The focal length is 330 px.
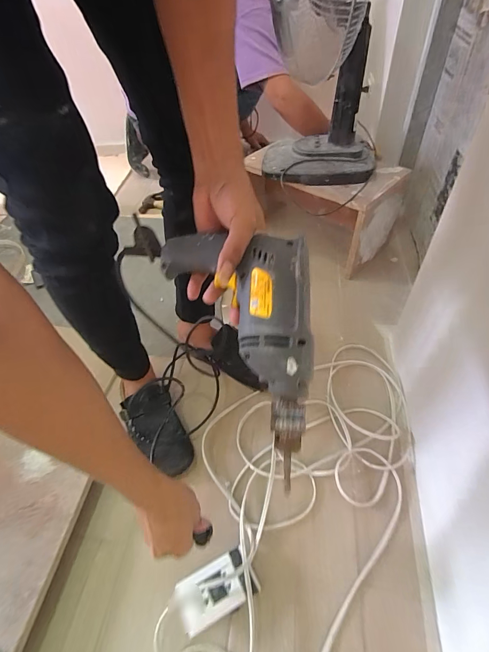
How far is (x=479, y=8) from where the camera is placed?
0.737m

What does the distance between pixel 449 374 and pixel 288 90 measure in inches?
39.12

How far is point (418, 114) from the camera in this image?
3.329 feet

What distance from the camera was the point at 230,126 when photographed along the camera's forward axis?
33.8cm

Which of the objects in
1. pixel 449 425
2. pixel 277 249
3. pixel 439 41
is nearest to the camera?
pixel 277 249

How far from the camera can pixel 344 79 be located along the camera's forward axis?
820 millimetres

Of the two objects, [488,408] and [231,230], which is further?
[488,408]

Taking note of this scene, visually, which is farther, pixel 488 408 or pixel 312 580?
pixel 312 580

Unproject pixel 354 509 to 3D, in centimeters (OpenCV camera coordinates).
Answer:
(20.1, 33.4, 60.9)

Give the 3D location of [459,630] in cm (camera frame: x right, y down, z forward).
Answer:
(28.9, 40.9, 44.9)

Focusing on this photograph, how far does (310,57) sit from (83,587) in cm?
122.5

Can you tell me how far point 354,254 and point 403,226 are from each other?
0.331 meters

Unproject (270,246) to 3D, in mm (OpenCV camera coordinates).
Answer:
(27, -81, 336)

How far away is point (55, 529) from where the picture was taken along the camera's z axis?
1.886 feet

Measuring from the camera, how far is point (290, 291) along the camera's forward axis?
0.315 metres

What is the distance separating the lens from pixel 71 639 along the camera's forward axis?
517 mm

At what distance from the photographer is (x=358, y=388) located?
0.764 m

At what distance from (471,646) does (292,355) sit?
0.466 m

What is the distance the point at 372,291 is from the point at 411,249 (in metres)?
0.297

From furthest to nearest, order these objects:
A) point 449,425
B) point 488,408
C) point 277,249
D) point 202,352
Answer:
point 202,352, point 449,425, point 488,408, point 277,249

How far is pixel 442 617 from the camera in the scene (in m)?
0.489

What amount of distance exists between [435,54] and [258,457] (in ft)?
3.780

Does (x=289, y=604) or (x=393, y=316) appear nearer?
(x=289, y=604)
